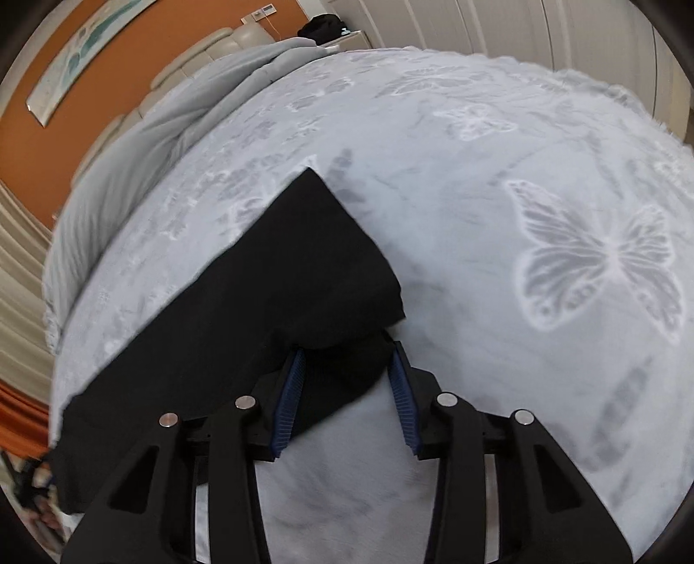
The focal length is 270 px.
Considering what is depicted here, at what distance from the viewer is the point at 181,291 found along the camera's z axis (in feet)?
0.717

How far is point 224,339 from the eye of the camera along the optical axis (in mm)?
166

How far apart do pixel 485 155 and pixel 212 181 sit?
0.376 metres

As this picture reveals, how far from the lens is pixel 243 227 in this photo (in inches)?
9.16

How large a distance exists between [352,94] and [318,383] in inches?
14.54

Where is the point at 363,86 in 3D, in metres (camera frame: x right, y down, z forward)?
(0.026, -0.289, 0.318)

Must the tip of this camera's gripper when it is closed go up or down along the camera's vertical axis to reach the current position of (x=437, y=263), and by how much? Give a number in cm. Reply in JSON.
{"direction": "up", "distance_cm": 4.6}

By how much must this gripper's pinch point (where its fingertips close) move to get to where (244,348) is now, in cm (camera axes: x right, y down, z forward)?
(-6.5, 0.5, 2.8)

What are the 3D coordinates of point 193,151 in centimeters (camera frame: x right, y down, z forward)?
(-45.8, -39.6, 64.2)

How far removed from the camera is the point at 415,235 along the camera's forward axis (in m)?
0.147

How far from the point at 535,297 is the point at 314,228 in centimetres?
14.5

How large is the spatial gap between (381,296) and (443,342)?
0.122 feet

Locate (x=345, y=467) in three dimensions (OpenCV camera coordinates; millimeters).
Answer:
(0, 83, 100)

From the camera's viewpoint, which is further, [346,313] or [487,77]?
[487,77]

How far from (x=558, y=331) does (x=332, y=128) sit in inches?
11.35

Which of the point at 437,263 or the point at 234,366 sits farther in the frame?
the point at 234,366

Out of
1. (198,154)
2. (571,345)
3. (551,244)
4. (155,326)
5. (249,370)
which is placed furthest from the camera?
(198,154)

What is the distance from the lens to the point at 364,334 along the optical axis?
0.415 ft

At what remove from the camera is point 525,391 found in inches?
3.36

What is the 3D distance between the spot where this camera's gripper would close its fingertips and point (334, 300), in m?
0.031

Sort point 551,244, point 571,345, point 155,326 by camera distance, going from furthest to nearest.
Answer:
point 155,326
point 551,244
point 571,345

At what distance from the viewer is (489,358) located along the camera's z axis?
0.326ft

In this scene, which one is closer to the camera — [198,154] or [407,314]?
[407,314]

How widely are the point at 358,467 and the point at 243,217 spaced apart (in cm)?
23.1

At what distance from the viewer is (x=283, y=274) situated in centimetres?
17.3

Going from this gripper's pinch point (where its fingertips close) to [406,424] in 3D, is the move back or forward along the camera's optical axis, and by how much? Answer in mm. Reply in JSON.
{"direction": "back", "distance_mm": 48}

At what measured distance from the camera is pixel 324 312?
14.0 cm
